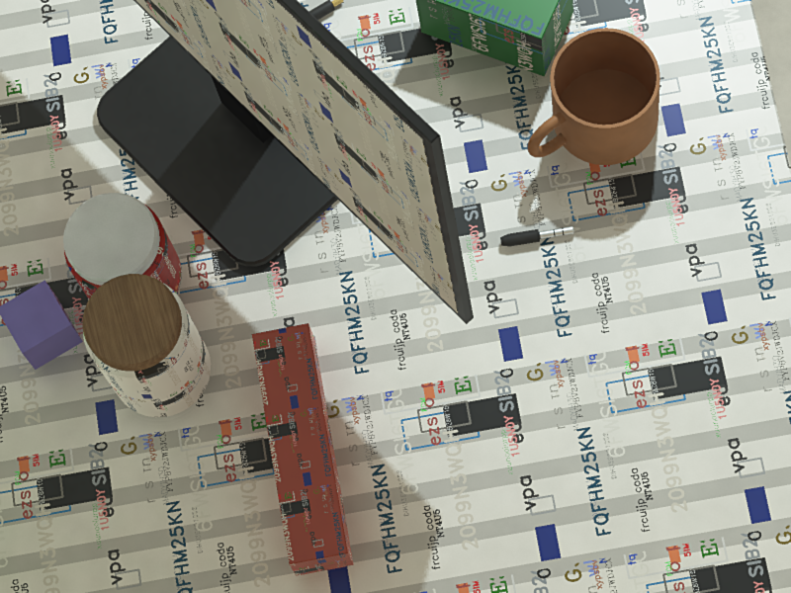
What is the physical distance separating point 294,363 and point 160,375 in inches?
4.80

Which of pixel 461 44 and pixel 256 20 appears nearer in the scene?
pixel 256 20

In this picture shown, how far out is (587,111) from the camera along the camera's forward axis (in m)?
2.062

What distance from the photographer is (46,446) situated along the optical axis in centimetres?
201.1

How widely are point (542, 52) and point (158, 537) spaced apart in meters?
0.524

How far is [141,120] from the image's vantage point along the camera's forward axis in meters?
2.091

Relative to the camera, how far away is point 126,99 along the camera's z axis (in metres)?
2.099

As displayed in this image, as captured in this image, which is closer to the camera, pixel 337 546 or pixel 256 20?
pixel 256 20

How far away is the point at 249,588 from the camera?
76.99 inches

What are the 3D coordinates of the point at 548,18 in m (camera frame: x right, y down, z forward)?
(0.130, -0.236, 2.013)

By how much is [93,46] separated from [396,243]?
1.375 feet

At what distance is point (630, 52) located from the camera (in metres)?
2.026

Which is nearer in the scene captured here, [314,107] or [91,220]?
[314,107]

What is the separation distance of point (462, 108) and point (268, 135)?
0.562 ft

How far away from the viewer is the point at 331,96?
5.461 ft

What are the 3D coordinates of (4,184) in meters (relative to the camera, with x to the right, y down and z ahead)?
(-0.345, -0.099, 2.093)

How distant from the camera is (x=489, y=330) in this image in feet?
6.593
